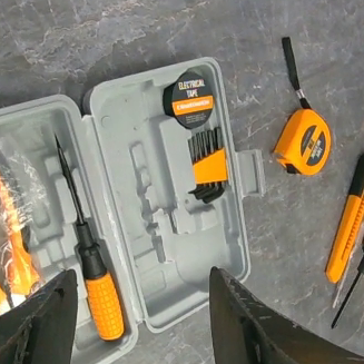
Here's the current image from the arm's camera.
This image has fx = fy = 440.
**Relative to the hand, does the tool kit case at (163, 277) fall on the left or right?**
It's right for the tool kit case at (163, 277).

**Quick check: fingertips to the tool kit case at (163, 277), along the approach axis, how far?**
Approx. 13 cm.

